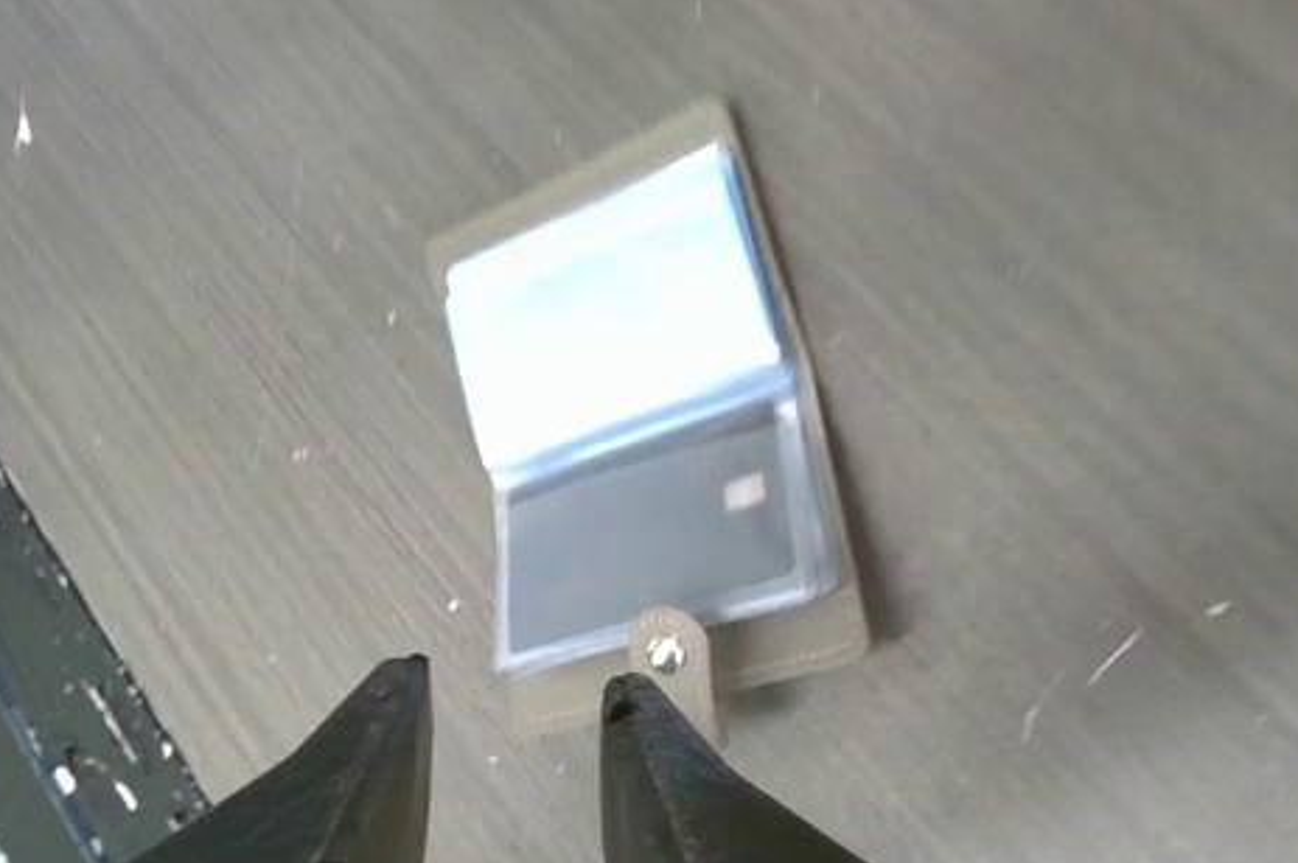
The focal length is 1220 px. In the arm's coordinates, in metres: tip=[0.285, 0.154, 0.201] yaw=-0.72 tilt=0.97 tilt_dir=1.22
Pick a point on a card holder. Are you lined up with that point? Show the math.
Card holder: pixel (634, 365)
Spot straight below the gripper: (841, 621)
Gap right in the picture ≈ -0.059 m
Gap up in the picture ≈ 0.069 m
Picture right, in the arm's axes = (cos(yaw), sin(yaw)) = (cos(-0.72), sin(-0.72)) = (0.752, -0.659)
Picture up, in the arm's axes = (-sin(yaw), cos(yaw)) = (0.659, 0.752)
Move = gap right × picture right + gap up × picture up = -0.059 × (0.752, -0.659) + 0.069 × (0.659, 0.752) = (0.001, 0.091) m
New position = tip + move = (0.285, 0.154) + (0.001, 0.091) = (0.286, 0.245) m
Distance to move = √(0.001² + 0.091²) = 0.091 m
Lined up (within 0.02 m)? 0.091 ≥ 0.02, so no
